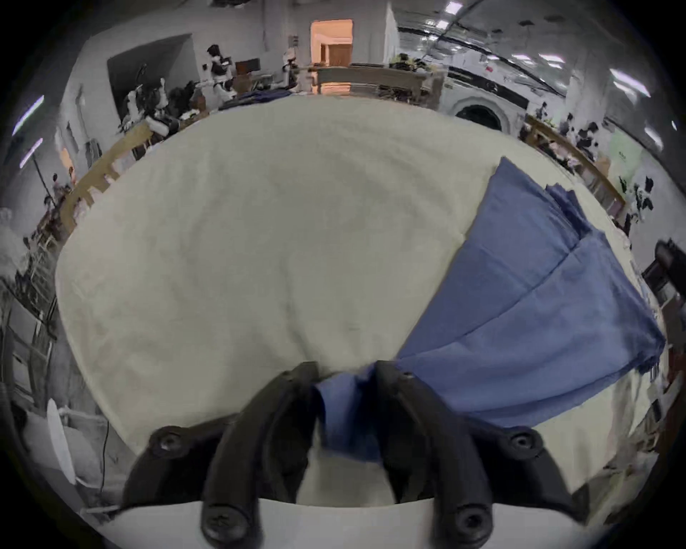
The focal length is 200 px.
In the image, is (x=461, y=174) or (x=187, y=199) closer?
(x=187, y=199)

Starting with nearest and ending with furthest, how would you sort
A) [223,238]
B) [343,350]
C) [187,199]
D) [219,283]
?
[343,350] < [219,283] < [223,238] < [187,199]

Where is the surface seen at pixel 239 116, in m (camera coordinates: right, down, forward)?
(-0.306, -0.469, 0.431)

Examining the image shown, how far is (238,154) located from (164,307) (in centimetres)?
25.8

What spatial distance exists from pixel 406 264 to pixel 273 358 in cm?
10.9

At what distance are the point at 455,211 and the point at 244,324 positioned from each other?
0.212 meters

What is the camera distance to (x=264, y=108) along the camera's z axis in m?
0.466

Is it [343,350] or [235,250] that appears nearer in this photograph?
[343,350]

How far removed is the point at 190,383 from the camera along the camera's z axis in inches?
3.74

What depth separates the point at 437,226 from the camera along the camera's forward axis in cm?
16.6

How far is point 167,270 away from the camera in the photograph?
0.454ft

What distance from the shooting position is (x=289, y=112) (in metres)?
0.409

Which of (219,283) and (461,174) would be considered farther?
(461,174)

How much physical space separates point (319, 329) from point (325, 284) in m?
0.030

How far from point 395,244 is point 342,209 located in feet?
0.191

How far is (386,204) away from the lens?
180 millimetres

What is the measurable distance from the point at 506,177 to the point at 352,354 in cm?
33.4

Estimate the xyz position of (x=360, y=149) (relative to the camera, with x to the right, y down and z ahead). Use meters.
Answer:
(0.024, -0.178, 0.254)

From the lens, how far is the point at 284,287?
132 mm

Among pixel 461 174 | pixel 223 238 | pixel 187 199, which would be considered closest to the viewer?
pixel 223 238

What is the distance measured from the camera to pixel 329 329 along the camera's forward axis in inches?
4.64

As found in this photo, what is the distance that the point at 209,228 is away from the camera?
0.539 feet

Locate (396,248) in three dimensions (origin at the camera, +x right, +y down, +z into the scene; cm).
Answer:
(4.0, -2.0, 15.1)
